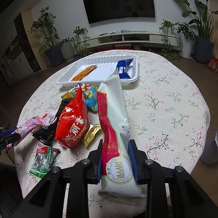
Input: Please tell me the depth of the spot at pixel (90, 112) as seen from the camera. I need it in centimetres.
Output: 23.7 cm
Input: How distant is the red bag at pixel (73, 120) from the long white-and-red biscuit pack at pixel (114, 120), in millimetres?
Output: 77 mm
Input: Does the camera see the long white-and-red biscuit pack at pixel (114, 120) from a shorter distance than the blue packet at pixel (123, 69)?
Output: yes
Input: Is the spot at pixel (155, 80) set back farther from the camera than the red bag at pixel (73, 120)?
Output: yes
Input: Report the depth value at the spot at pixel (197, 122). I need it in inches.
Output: 6.3 in
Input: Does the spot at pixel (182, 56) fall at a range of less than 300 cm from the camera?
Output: yes
